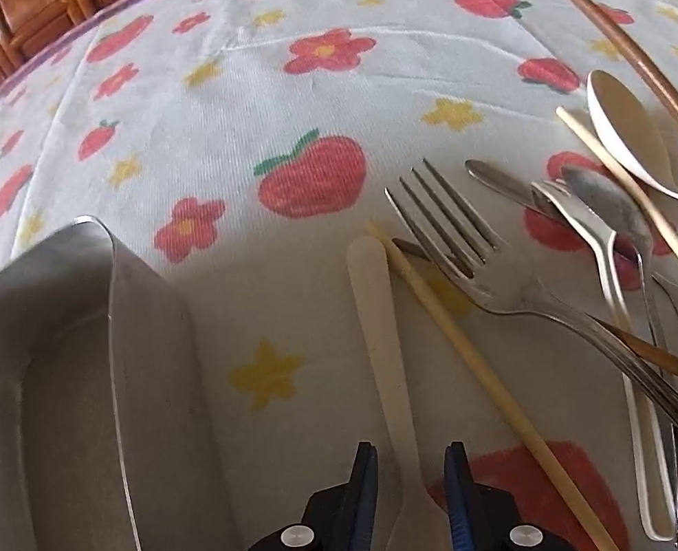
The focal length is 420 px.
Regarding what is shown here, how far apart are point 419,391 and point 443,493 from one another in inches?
1.36

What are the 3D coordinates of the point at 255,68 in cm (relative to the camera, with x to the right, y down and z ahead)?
(-5.6, -13.1, 24.2)

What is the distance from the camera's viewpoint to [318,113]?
0.21 meters

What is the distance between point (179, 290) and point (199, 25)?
26.5cm

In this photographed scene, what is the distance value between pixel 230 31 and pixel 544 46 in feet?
0.72

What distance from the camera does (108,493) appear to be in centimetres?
13.4

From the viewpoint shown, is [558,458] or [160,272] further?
[160,272]

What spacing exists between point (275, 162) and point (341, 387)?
111mm

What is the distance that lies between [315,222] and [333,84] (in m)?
0.10

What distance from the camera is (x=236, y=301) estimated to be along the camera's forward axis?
16.3 centimetres

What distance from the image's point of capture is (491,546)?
6.4cm

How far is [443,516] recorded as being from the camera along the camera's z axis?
0.359ft

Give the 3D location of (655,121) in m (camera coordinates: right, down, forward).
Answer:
(0.164, -0.094, 0.173)

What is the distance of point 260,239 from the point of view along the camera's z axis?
0.572ft

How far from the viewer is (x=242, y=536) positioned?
4.73 inches

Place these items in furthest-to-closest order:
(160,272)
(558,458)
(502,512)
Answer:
(160,272)
(558,458)
(502,512)

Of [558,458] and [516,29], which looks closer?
[558,458]

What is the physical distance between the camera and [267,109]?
217 millimetres

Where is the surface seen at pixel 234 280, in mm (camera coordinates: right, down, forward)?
(-42, 1, 167)

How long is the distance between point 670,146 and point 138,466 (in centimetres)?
25.8

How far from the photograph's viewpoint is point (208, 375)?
15.0 cm

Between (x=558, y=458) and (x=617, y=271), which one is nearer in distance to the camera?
(x=558, y=458)

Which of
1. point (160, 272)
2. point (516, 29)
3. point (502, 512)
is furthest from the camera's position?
point (516, 29)
